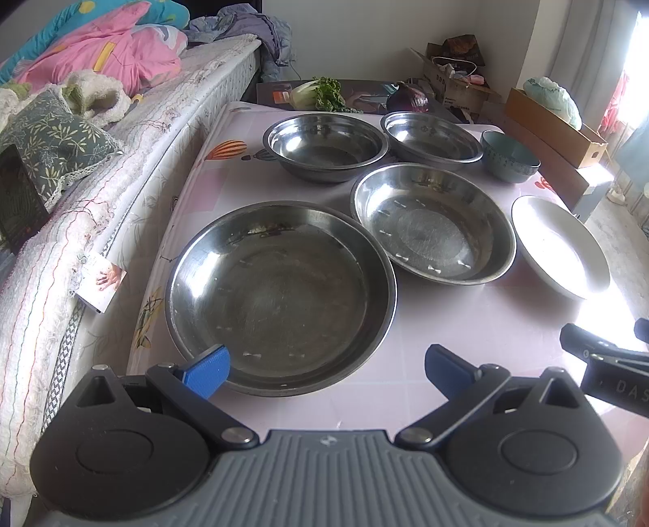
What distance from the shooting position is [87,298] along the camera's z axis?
25.3 centimetres

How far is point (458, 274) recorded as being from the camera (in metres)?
0.31

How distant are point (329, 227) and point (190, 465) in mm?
269

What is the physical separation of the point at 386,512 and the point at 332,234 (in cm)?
27.4

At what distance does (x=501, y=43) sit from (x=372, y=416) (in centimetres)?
189.8

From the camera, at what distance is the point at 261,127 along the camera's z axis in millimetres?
488

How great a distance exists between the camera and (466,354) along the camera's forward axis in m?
0.25

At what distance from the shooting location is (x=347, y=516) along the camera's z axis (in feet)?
0.12

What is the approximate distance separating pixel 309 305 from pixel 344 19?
1.89 meters

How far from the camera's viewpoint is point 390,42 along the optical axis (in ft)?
4.75

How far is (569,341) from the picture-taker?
0.496ft

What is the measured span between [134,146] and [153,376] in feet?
1.45

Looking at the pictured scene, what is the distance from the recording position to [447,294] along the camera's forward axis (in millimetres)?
293

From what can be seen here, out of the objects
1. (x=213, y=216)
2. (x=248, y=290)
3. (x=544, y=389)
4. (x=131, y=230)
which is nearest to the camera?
(x=544, y=389)

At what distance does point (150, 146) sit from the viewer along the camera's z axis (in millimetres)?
391

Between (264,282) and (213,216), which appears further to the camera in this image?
(213,216)

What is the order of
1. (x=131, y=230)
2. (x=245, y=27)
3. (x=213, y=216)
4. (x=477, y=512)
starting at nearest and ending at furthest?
(x=477, y=512), (x=213, y=216), (x=131, y=230), (x=245, y=27)

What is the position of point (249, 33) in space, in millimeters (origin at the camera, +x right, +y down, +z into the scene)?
(-369, -1131, 1043)

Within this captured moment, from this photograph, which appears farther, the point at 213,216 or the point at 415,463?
the point at 213,216

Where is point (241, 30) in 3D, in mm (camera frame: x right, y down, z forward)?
(-413, -1161, 1035)

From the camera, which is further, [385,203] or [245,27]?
[245,27]

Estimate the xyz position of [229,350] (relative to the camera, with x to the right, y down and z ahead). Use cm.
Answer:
(-8.5, 6.5, 24.3)

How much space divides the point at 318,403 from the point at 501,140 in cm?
52.7
